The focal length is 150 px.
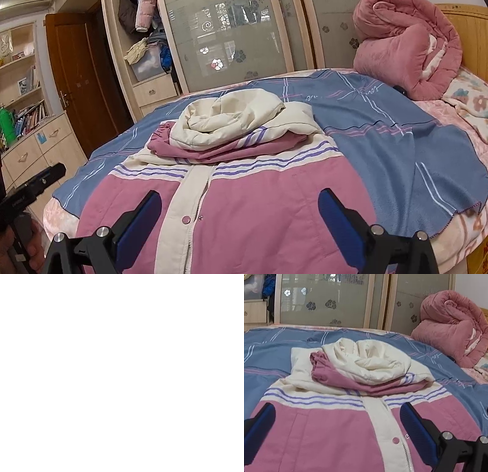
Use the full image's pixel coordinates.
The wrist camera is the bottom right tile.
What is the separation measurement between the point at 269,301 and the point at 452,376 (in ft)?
4.64

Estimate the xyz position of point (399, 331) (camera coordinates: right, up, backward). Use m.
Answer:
(0.344, 0.400, -1.461)

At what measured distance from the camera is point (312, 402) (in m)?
0.30

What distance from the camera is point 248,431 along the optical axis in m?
0.06

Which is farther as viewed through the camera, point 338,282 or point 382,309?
point 382,309

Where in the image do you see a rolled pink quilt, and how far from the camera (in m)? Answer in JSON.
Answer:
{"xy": [455, 326], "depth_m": 0.928}

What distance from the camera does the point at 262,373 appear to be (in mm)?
373

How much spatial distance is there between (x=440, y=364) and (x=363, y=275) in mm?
937

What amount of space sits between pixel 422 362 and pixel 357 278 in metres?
0.88

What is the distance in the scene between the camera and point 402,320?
1.41 m

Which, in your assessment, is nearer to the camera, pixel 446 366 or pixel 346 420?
pixel 346 420

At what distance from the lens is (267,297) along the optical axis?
0.97m

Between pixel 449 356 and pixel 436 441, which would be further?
pixel 449 356

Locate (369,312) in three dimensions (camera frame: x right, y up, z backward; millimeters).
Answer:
(44, 525, -1272)

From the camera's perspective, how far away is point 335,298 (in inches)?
44.54

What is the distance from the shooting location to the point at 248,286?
866 millimetres

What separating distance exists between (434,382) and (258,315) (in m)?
1.39

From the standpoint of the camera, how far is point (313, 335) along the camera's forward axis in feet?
2.49
